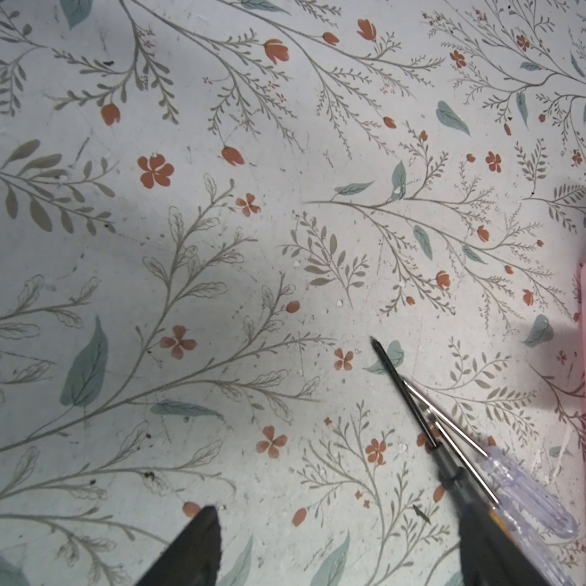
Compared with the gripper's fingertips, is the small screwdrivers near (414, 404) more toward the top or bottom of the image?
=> top
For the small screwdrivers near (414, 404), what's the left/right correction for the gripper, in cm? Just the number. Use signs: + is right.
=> 4.4
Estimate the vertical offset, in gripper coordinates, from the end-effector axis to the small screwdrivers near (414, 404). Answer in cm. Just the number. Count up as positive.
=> -4.3
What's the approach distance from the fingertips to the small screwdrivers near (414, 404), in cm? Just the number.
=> 10.0
